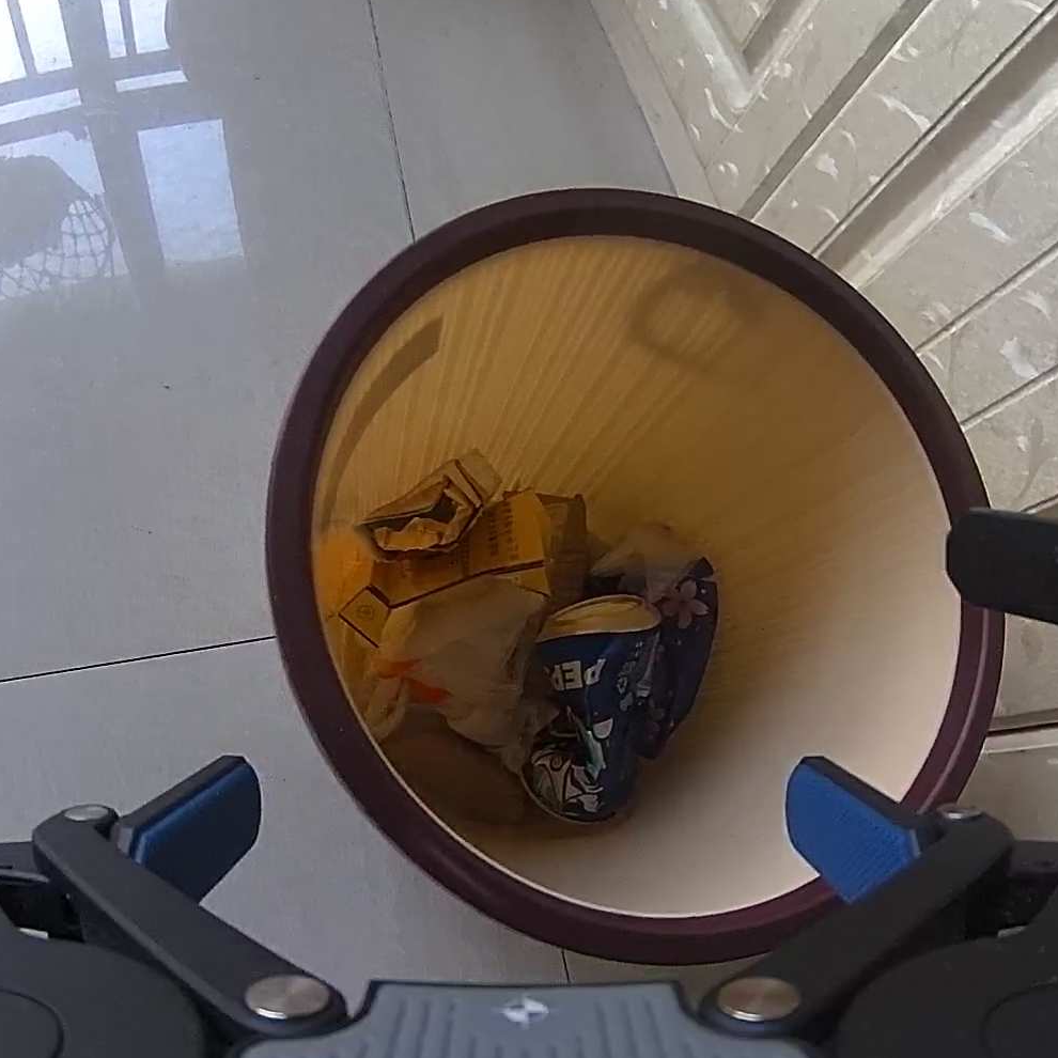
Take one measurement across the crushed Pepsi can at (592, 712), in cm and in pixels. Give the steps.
Physical size ≈ 10.6 cm
Edge pixels: (582, 821), (604, 596)
Size in the image = √((604 - 582)² + (821 - 596)²) = 226 px
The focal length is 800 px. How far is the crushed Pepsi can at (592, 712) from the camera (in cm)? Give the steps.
Distance = focal length · physical size / size in the image = 800 · 10.6 / 226 = 37.5 cm
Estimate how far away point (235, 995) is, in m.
0.060
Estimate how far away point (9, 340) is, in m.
0.436
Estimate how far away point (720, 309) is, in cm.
29.0
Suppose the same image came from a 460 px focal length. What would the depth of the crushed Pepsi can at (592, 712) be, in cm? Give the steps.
Distance = focal length · physical size / size in the image = 460 · 10.6 / 226 = 21.6 cm
